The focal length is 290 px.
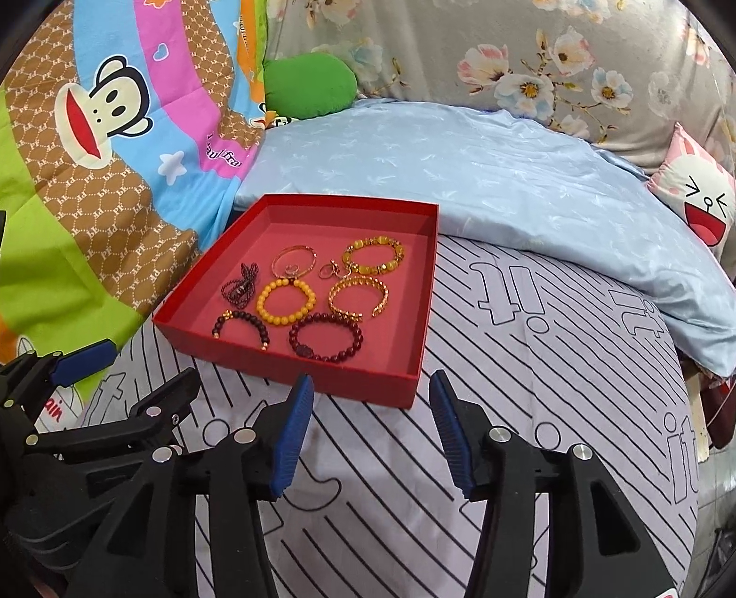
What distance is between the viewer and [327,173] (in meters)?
0.433

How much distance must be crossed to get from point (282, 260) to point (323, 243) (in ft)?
0.184

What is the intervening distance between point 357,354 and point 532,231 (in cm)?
26.7

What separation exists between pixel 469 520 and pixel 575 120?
1.188 metres

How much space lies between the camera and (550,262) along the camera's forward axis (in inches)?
12.89

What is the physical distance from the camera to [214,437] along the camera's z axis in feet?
0.627

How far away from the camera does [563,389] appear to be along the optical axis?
0.208 m

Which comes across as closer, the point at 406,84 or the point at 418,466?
the point at 418,466

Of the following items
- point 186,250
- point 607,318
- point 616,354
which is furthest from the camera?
point 186,250

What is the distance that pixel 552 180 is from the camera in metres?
0.460

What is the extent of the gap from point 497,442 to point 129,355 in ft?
1.140

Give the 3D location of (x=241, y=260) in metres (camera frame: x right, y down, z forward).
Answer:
(-0.160, -0.049, 0.345)

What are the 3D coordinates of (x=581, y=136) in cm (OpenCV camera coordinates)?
(78.8, -61.3, 73.7)

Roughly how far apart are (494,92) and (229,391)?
1.119m

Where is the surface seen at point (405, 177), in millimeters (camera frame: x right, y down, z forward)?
(57, -187, 421)

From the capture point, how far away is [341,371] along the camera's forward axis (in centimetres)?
18.5

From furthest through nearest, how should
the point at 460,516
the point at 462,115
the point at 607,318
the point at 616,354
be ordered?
the point at 462,115
the point at 607,318
the point at 616,354
the point at 460,516

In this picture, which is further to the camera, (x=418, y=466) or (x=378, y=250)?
(x=378, y=250)

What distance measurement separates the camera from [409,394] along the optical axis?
0.189 metres

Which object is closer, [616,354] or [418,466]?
[418,466]

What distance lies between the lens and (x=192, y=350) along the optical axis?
0.233 metres

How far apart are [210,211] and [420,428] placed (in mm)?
408

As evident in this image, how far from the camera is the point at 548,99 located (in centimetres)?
69.4
